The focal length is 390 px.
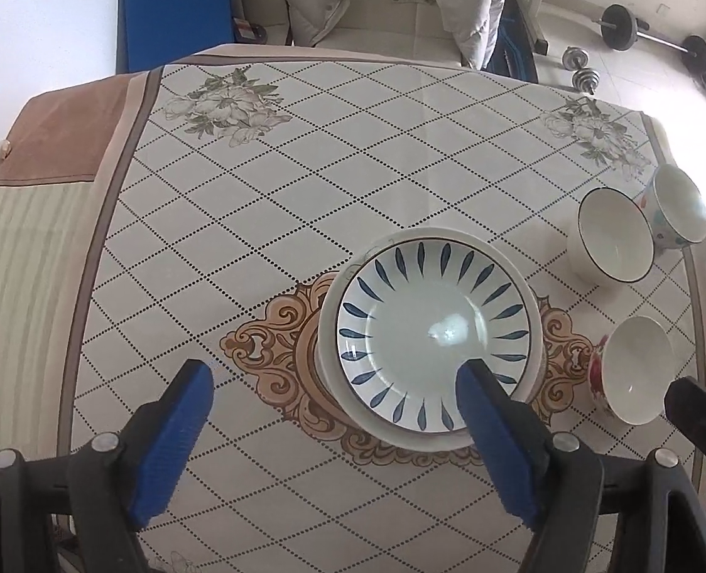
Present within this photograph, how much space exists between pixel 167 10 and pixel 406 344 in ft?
3.225

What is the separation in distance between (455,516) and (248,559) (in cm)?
20.9

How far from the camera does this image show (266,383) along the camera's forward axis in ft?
1.189

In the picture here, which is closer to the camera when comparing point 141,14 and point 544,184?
point 544,184

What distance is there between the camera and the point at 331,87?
1.536 ft

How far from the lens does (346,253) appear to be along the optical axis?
1.315ft

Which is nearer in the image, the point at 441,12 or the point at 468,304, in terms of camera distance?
the point at 468,304

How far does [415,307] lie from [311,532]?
0.802ft

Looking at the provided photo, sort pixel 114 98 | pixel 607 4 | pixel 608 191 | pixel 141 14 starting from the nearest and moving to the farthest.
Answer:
pixel 608 191 → pixel 114 98 → pixel 141 14 → pixel 607 4

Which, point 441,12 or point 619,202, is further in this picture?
point 441,12

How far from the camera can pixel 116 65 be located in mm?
751

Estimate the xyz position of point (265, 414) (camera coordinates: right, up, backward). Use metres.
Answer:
(-0.084, -0.126, -0.354)

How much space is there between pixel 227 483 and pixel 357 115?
450mm

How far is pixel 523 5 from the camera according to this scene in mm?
1473

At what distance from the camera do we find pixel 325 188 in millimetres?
423

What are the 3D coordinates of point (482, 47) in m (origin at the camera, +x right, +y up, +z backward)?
(0.361, 0.635, -0.850)

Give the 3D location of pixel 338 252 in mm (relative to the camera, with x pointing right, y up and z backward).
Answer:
(-15, 35, -401)

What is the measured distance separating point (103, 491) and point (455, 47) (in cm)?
112.5

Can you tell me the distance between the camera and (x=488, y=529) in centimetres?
31.7

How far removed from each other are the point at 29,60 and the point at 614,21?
254.2 cm

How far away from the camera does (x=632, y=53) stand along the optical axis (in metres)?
1.540

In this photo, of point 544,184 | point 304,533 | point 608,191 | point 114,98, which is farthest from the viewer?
point 114,98

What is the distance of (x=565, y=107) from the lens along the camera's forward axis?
0.465 m
